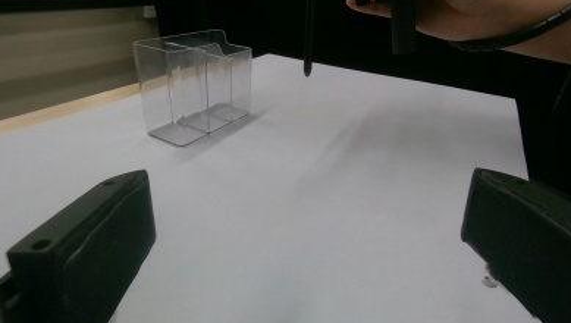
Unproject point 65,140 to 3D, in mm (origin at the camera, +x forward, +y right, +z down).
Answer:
(331, -235, -23)

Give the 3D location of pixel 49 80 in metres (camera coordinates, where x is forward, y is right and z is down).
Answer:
(1.336, -1.023, -0.352)

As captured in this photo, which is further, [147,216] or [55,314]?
[147,216]

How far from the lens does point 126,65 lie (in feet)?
5.411

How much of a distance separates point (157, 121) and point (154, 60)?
6.5 centimetres

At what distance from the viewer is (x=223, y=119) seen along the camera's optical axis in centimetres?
38.0

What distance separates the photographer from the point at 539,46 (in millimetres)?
315

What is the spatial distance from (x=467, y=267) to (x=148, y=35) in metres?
1.885

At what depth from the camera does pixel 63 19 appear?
131.0 centimetres

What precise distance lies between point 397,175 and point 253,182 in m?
0.145

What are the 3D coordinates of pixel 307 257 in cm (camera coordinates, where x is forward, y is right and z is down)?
(22.1, 1.5, 6.6)

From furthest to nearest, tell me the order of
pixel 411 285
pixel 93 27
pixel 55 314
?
pixel 93 27 > pixel 411 285 > pixel 55 314

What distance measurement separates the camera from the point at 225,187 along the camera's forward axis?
0.283 meters

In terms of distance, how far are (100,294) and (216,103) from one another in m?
0.312

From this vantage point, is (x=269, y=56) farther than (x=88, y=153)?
Yes

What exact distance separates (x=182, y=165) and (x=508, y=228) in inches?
11.01

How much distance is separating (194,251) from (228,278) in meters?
0.033

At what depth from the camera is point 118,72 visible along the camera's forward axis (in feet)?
5.301

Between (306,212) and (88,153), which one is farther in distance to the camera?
(88,153)

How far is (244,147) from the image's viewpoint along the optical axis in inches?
13.68

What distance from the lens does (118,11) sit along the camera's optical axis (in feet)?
4.960

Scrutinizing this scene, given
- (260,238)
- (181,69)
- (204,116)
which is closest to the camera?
(260,238)

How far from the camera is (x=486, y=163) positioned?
1.186 feet
